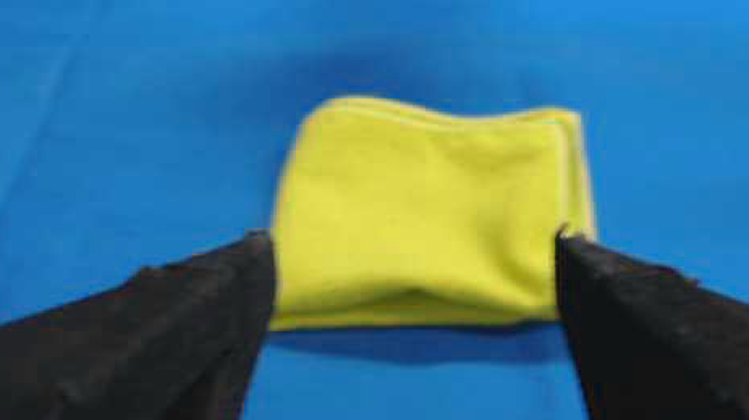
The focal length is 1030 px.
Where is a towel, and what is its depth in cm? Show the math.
Position in the image: (423, 210)
Edges: (274, 214), (592, 214)
Apparent size = 592 - 274 = 318 px
Actual size ≈ 14.5 cm
Distance = focal length · actual size / apparent size = 1030 · 14.5 / 318 = 47.0 cm
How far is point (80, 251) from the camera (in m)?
0.462
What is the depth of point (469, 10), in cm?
65.2
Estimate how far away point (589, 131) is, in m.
0.539
